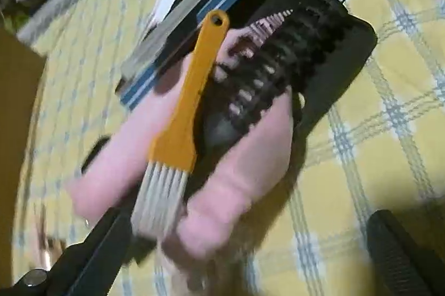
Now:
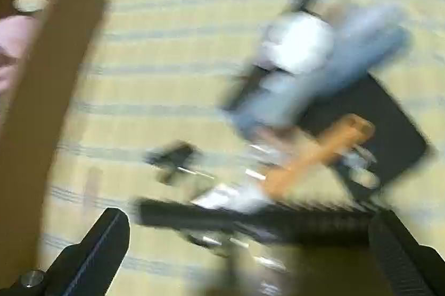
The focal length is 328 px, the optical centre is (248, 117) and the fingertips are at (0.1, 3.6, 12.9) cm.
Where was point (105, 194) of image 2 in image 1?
[49, 227]
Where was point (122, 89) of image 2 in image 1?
[59, 122]
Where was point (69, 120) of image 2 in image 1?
[24, 170]
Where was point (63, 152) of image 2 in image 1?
[19, 200]
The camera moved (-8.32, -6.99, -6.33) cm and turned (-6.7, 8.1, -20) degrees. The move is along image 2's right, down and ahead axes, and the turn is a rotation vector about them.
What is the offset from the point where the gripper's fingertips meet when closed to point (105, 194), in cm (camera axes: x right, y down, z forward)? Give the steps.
Match in image 1: (49, 227)
Lens distortion: too large to triangulate
Depth by eye ≈ 27.1 cm
Right of the camera ≈ -13.0 cm
Down from the camera ≈ 6.9 cm
From the fingertips = (right, down, depth) - fingertips = (-13.0, 6.9, 27.1) - (0.1, 3.6, 12.9) = (-13.1, 3.3, 14.2) cm
Is that point where the fingertips would close? no
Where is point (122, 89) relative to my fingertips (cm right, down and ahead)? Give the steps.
Match in image 1: (59, 122)
Lens distortion: too large to triangulate
Depth by eye ≈ 31.9 cm
Right of the camera ≈ -13.0 cm
Down from the camera ≈ -2.9 cm
From the fingertips = (right, down, depth) - fingertips = (-13.0, -2.9, 31.9) - (0.1, 3.6, 12.9) = (-13.1, -6.5, 19.0) cm
Is that point where the fingertips would close? no
